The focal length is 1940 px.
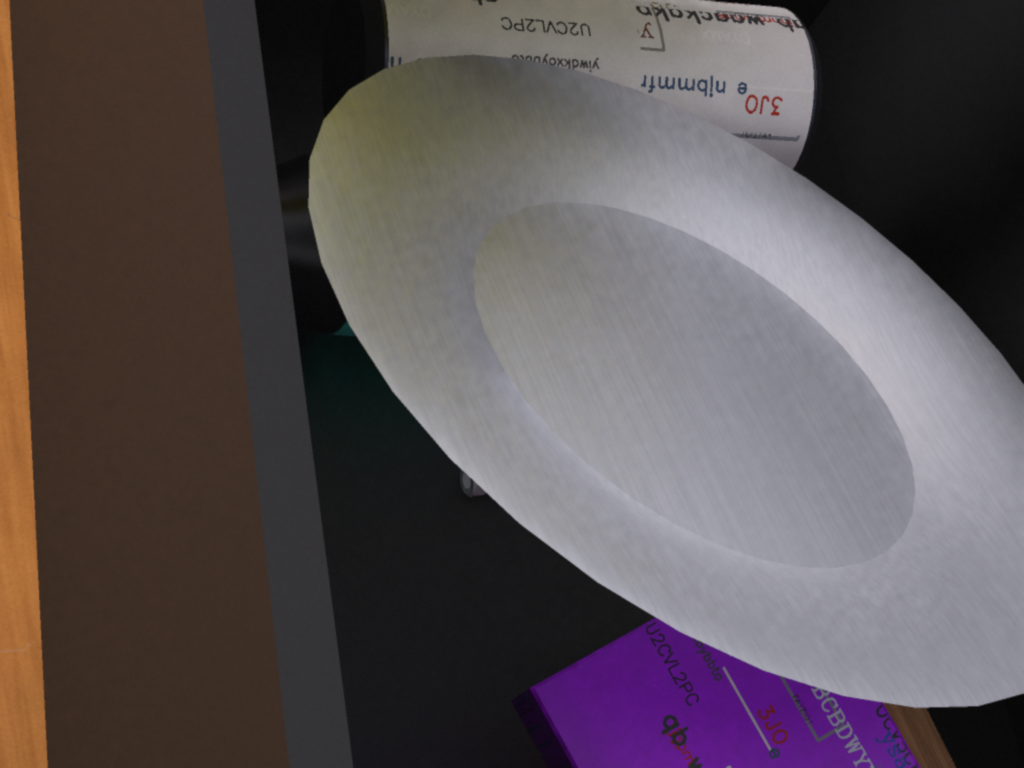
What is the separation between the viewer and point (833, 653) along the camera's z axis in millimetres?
385

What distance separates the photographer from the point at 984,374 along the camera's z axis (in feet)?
1.659

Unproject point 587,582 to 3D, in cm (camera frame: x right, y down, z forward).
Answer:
(2.1, 5.6, 55.3)

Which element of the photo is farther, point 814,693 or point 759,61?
point 759,61

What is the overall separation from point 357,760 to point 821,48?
338 millimetres

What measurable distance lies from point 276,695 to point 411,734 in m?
0.197

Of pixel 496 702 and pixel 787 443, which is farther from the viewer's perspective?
pixel 496 702

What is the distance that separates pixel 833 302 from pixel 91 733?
0.712 feet

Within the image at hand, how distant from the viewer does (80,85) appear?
18.91 inches

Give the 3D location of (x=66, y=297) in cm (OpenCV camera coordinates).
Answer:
(-11.0, -2.1, 48.0)

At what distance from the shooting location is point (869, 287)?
0.515 metres

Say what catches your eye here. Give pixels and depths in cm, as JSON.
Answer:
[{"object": "plate", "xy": [686, 372], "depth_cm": 45.2}]

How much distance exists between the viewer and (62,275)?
48.6cm

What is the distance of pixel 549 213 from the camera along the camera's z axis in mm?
476

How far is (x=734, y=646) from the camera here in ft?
1.208

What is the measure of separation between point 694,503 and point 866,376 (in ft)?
0.319

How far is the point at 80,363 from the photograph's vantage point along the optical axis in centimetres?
46.1

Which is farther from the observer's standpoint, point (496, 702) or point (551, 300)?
point (496, 702)
